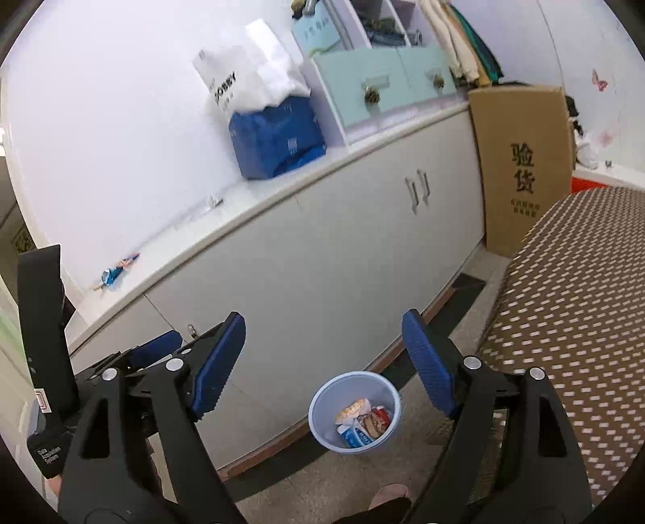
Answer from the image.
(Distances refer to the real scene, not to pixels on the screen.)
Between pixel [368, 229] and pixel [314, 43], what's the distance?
31.5 in.
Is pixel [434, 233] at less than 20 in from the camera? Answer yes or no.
No.
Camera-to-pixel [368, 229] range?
26.0 in.
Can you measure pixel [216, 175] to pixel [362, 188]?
21.9 in.
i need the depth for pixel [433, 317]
38.9 in.
